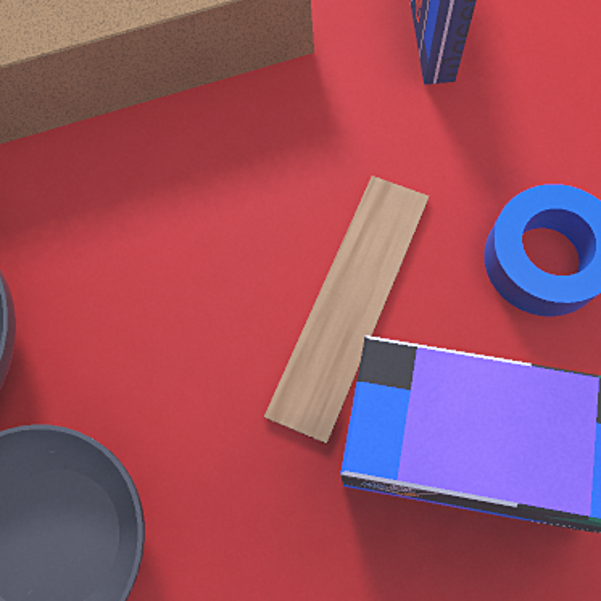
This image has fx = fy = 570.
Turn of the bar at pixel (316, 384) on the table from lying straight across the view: 66°
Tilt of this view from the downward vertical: 20°
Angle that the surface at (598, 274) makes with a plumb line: 90°
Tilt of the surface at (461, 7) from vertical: 0°
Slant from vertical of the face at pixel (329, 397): 90°
